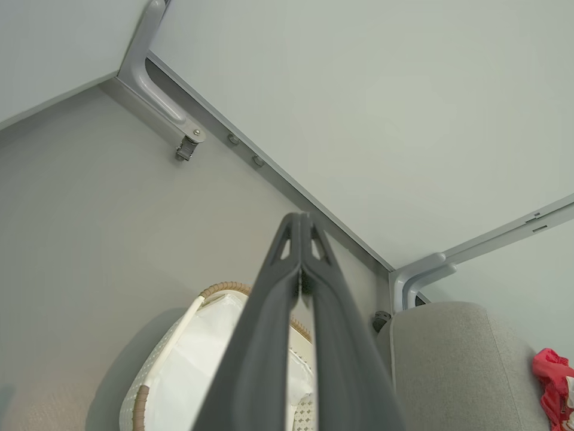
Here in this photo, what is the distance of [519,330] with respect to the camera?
0.997 meters

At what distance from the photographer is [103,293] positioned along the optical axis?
453 millimetres

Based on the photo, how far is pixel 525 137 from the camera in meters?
0.602

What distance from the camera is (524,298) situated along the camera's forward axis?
0.908 m

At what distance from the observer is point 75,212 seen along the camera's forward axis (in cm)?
47.7

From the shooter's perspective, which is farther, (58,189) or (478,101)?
(478,101)

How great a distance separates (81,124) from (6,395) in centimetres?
45.4

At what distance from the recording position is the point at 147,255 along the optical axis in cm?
52.4

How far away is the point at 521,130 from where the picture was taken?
1.948 ft

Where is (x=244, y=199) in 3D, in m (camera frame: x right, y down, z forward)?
(-0.108, -0.043, 0.754)

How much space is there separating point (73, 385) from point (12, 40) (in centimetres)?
42.5

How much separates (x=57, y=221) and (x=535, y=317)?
4.421 ft

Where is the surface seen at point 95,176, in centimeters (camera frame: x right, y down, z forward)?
(-34.9, -7.2, 52.7)

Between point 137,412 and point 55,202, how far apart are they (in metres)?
0.358

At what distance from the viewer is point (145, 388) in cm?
30.1

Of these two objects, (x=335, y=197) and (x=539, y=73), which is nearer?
(x=539, y=73)

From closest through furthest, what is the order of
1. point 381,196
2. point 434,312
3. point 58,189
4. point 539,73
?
point 58,189
point 539,73
point 434,312
point 381,196

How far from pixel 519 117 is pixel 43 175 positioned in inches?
35.59

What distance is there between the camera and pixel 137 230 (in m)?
0.534

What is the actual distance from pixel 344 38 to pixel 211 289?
522 millimetres

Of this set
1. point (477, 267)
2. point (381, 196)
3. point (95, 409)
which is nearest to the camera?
point (95, 409)

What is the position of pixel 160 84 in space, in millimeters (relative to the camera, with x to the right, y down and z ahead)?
(-318, -332, 719)

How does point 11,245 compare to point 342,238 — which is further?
point 342,238
